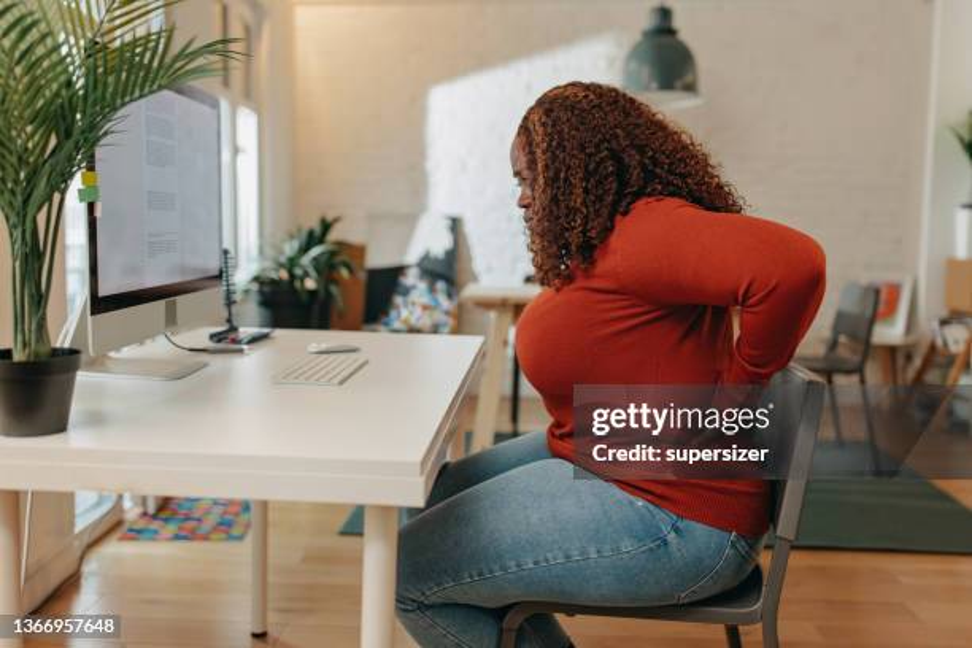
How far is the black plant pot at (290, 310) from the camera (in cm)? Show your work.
Endpoints: (259, 305), (331, 308)
Physical size ≈ 31.7 cm
Size in the image = sqrt((331 - 259)^2 + (308 - 305)^2) = 72 px
Focal length ≈ 960 px
Depth = focal length * physical size / size in the image = 960 * 31.7 / 72 = 422.7 cm
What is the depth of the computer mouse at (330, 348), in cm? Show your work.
Endpoints: (307, 348), (360, 348)
Physical size ≈ 10.9 cm
Size in the image = 360 - 307 = 53 px
Depth = focal length * physical size / size in the image = 960 * 10.9 / 53 = 197.4 cm
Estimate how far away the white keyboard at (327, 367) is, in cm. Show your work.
Endpoints: (280, 371), (363, 368)
Physical size ≈ 14.9 cm
Size in the image = sqrt((363 - 280)^2 + (371 - 368)^2) = 83 px
Depth = focal length * physical size / size in the image = 960 * 14.9 / 83 = 172.3 cm
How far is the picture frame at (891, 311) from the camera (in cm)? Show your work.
Endpoints: (897, 280), (890, 343)
Physical size ≈ 34.5 cm
Size in the image = sqrt((897 - 890)^2 + (343 - 280)^2) = 63 px
Depth = focal length * physical size / size in the image = 960 * 34.5 / 63 = 525.7 cm
